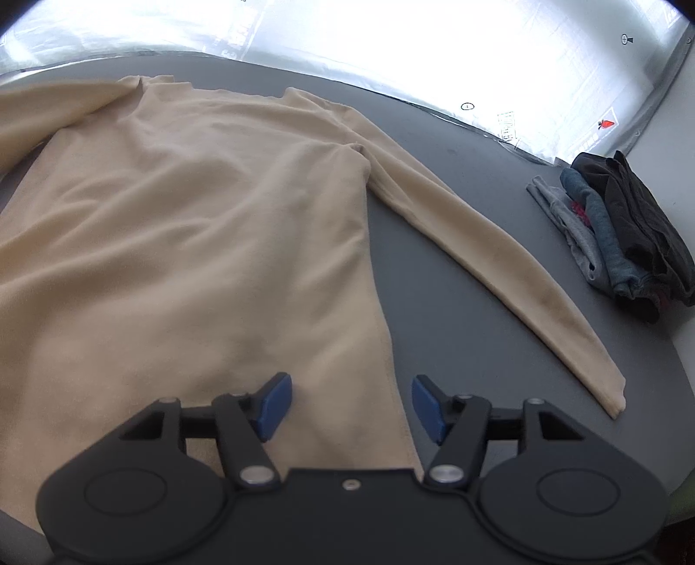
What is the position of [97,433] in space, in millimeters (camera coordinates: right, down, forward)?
(-122, 62, 109)

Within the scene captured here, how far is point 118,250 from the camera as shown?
16.8 cm

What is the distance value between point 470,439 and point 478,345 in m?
0.178

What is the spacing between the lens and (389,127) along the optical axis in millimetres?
436

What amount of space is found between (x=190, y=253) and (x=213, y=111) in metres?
0.226

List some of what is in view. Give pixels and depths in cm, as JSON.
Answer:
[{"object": "beige sweater", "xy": [187, 243], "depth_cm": 19.2}]

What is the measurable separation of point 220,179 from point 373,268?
14.5cm

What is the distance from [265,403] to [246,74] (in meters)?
0.533

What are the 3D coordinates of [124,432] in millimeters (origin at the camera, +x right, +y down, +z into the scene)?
(-59, 33, 64)

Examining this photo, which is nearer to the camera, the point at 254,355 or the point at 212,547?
the point at 212,547

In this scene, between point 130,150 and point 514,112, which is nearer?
point 130,150

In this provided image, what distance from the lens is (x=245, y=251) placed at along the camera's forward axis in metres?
0.204

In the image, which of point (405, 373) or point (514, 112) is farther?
point (514, 112)

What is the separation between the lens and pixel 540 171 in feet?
2.117

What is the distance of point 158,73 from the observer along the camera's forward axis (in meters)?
0.348

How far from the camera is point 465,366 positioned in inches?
8.56

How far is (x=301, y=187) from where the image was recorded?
261mm

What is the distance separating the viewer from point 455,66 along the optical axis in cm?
45.7
